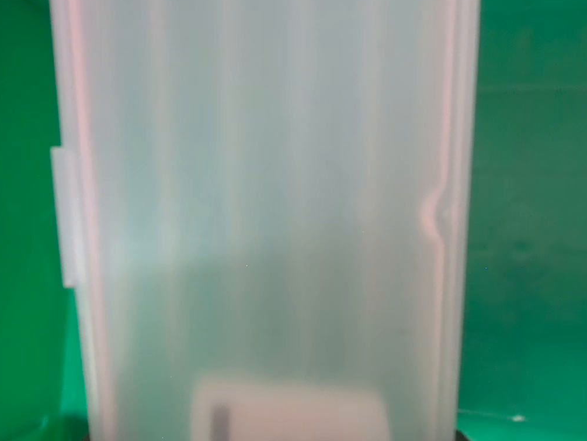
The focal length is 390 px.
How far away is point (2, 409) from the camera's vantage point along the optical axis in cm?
14.2

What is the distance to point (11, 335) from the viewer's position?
145mm

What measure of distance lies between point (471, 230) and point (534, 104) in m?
0.046

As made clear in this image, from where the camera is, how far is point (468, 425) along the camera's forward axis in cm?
13.4

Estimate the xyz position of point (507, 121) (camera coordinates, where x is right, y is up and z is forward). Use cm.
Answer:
(7.5, 3.2, 14.0)

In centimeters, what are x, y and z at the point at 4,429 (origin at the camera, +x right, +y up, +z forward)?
(-10.8, -7.2, 14.3)

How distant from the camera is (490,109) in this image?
142mm

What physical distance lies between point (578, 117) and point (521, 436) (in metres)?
0.102

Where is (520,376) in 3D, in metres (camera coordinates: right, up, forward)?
(0.076, -0.049, 0.132)

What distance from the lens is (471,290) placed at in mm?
137

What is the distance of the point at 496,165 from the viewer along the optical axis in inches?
5.50

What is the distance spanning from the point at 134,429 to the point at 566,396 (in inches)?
5.26

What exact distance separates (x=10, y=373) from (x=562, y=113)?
8.54 inches

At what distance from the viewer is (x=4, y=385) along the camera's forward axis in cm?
14.3

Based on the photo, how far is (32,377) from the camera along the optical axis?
152mm

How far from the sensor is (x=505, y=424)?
0.132 metres

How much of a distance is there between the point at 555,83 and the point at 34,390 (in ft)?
0.725

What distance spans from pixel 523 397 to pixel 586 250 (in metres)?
0.050
